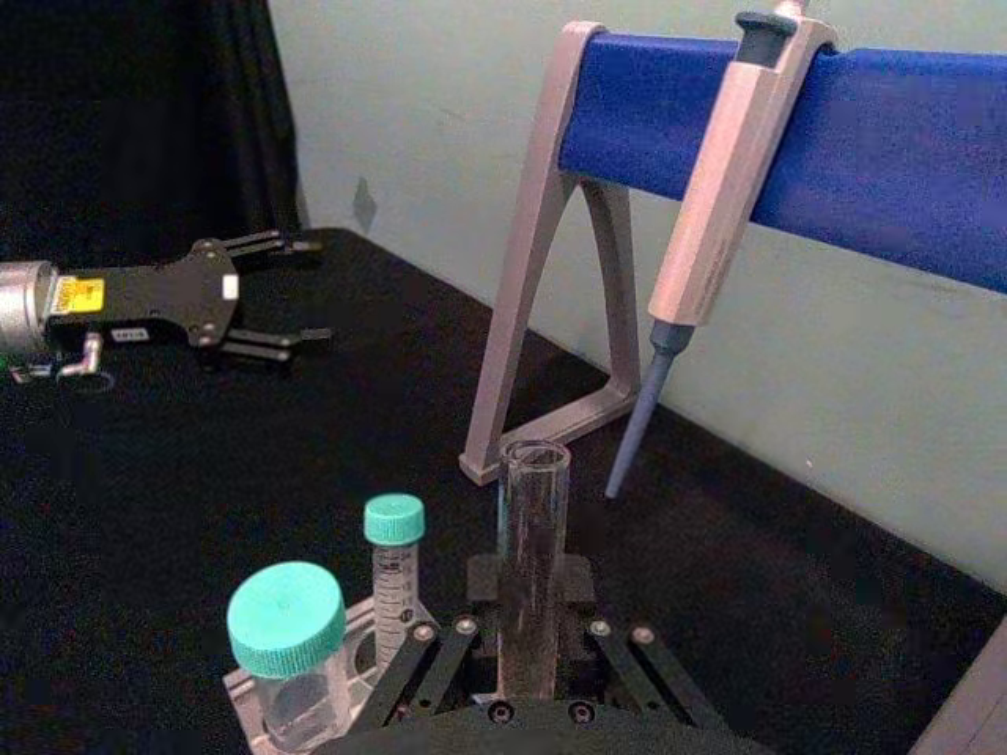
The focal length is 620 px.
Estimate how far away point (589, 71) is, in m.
0.317
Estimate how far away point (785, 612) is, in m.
0.334
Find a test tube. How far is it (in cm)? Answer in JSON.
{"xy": [523, 551], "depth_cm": 14.0}
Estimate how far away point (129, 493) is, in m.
0.411
